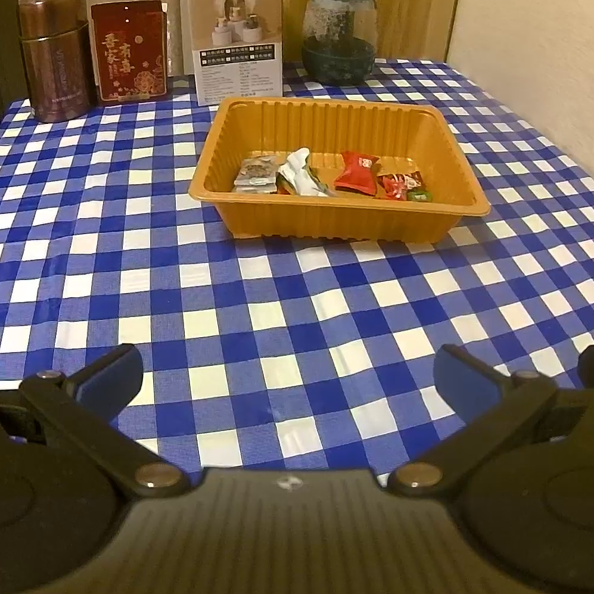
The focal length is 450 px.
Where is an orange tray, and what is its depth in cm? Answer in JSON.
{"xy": [411, 138], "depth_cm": 53.7}
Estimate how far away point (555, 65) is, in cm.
57.7
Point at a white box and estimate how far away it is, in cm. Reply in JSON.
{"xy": [233, 12], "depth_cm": 56.3}
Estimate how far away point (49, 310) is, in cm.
34.7
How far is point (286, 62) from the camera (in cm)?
77.4
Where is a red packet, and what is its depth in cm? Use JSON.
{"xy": [130, 31], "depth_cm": 56.9}
